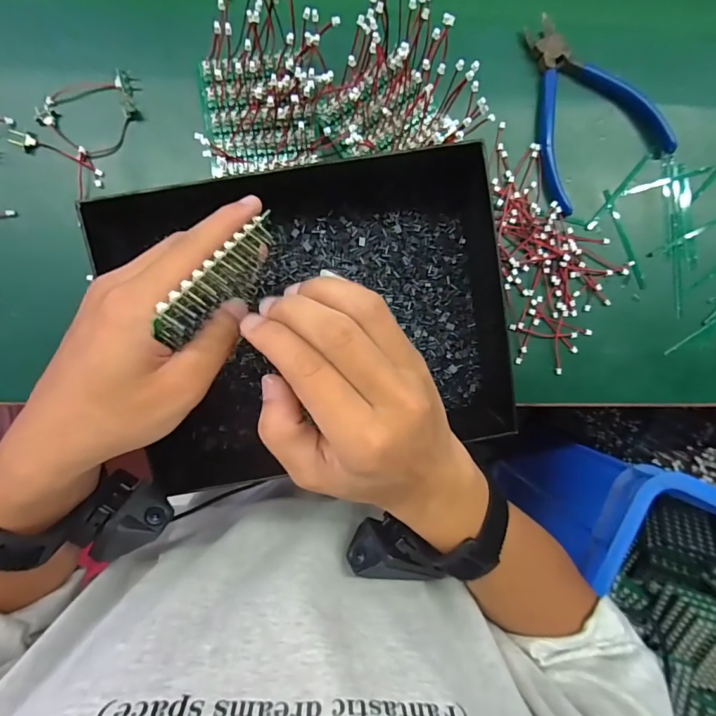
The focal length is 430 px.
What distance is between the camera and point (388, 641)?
22.5 cm

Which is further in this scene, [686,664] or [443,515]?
[686,664]

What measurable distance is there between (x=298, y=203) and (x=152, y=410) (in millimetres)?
166

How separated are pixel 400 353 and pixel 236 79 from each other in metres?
0.262

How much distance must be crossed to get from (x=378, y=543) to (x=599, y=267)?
0.282 meters

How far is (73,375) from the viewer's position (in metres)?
0.187

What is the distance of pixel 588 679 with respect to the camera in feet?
0.818

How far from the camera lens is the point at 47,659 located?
0.719 feet

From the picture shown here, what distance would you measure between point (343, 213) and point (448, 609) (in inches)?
10.95

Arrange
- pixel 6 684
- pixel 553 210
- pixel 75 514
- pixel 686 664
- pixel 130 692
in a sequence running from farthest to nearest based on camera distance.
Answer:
pixel 686 664 > pixel 553 210 > pixel 75 514 > pixel 6 684 > pixel 130 692

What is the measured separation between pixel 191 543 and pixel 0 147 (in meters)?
0.322

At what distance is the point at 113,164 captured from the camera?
0.333 metres

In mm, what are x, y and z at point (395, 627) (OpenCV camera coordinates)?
(22, 151, 238)

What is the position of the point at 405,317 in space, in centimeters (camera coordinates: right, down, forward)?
(3.5, -3.0, 30.6)

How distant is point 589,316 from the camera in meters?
0.349

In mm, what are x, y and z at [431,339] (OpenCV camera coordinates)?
(55, -13, 311)

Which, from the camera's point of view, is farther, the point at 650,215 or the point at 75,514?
the point at 650,215

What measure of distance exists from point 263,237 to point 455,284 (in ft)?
0.476

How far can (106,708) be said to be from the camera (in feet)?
0.569

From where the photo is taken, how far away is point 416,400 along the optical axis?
0.590 ft

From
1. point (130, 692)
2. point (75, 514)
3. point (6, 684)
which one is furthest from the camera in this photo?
point (75, 514)

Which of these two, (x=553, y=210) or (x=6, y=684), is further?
(x=553, y=210)

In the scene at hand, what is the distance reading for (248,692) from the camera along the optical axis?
0.610 feet
